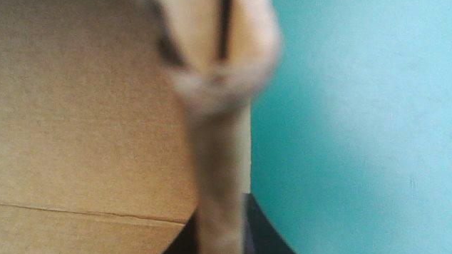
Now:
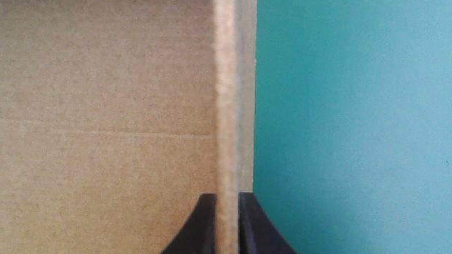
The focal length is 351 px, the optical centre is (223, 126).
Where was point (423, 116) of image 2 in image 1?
out of view
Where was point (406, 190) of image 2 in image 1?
out of view
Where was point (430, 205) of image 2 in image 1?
out of view
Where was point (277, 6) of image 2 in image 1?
out of view
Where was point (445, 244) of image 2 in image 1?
out of view
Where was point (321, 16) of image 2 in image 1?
out of view
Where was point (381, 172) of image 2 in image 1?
out of view
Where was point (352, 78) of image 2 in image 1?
out of view
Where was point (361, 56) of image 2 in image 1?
out of view
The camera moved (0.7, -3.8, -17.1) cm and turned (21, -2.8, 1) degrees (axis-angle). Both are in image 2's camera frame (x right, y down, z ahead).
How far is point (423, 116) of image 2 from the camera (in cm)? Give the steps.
Match in image 1: out of view, so can't triangulate
Estimated depth ≈ 39.6 cm
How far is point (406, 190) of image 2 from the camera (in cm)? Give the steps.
Match in image 1: out of view, so can't triangulate
Estimated depth ≈ 37.4 cm
